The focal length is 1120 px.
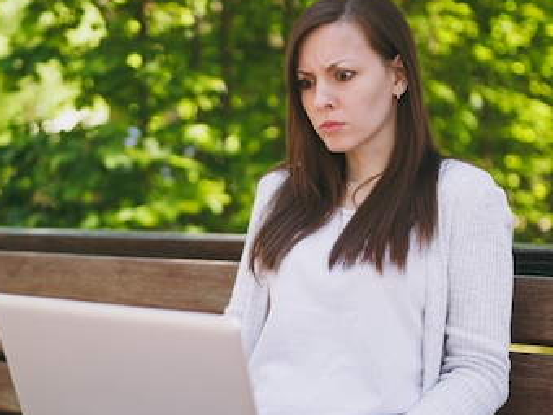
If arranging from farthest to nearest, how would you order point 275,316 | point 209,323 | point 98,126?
1. point 98,126
2. point 275,316
3. point 209,323

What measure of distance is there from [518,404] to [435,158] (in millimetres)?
512

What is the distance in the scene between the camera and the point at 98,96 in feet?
15.9

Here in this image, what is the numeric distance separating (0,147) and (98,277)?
85.0 inches

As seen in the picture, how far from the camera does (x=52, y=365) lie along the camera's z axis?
5.60 ft

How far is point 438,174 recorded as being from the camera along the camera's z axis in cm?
211

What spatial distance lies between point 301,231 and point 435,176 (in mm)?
279

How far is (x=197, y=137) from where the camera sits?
15.2ft

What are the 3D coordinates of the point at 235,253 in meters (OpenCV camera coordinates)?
(-0.10, 0.11, 2.70)

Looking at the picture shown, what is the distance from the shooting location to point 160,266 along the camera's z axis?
2.77m

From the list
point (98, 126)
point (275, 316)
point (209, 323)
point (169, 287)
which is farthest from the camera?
point (98, 126)

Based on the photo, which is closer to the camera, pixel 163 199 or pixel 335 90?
pixel 335 90

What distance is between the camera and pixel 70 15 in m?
4.92

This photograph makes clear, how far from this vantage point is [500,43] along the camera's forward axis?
6078mm

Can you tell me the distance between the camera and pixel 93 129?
184 inches

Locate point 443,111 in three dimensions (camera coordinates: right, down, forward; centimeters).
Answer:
(90, -52, 609)

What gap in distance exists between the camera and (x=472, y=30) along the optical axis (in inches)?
231

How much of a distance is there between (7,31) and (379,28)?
13.5 m

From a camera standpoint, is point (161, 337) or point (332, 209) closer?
point (161, 337)

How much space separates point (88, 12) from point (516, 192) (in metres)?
2.91

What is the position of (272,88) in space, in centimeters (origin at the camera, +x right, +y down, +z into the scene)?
(-2, -54, 511)

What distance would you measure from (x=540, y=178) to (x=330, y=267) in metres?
5.65
